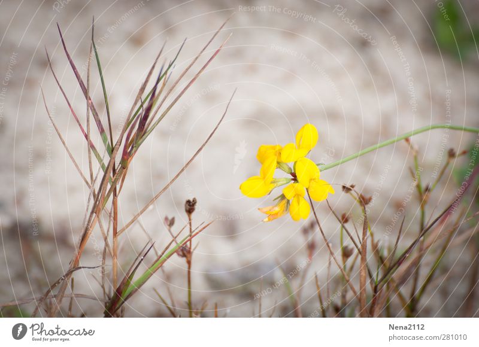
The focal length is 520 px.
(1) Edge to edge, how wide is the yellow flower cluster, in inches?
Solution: 1.0
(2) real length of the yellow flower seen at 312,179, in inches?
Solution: 0.6
